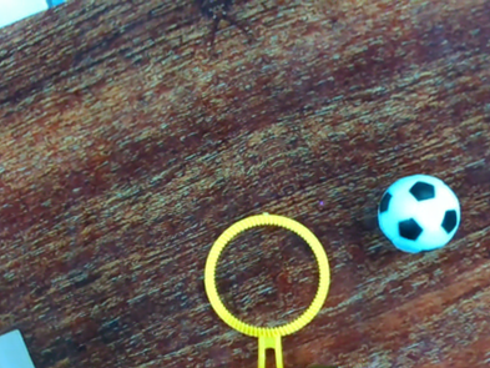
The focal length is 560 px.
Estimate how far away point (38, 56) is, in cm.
26.0
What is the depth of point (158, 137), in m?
0.262
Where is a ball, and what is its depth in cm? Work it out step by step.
Pixel: (419, 213)
Endpoints: (377, 213), (460, 213)
Size in the image = 460 - 377 = 83 px
Real size: about 3.4 cm
Depth = focal length * real size / size in the image = 560 * 3.4 / 83 = 22.9 cm
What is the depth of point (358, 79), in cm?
26.2
